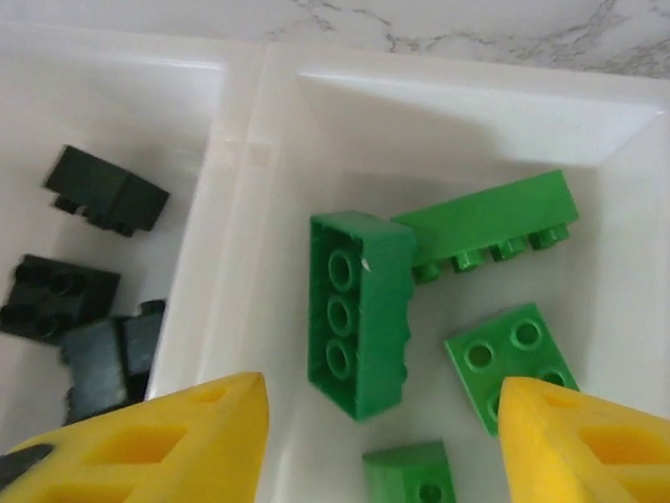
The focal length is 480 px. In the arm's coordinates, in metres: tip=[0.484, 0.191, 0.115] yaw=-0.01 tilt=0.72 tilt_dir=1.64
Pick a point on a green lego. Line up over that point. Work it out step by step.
Green lego: at (511, 344)
Spot straight below the gripper: (398, 382)
Offset right in the picture ≈ 0.035 m
Offset up in the picture ≈ 0.012 m
Picture right, in the arm's axes = (cos(yaw), sin(yaw)) = (cos(-0.01), sin(-0.01)) = (1.000, -0.010)
Picture up, in the arm's axes = (-sin(yaw), cos(yaw)) = (0.010, 1.000)
Move = offset right · picture right + offset up · picture up = 0.035 · (1.000, -0.010) + 0.012 · (0.010, 1.000) = (0.035, 0.012) m
Goal = tip + move = (0.484, 0.191) + (0.035, 0.012) = (0.519, 0.203) m
Distance to move = √(0.035² + 0.012²) = 0.037 m
Lined up already (within 0.02 m)? 0.037 ≥ 0.02, so no
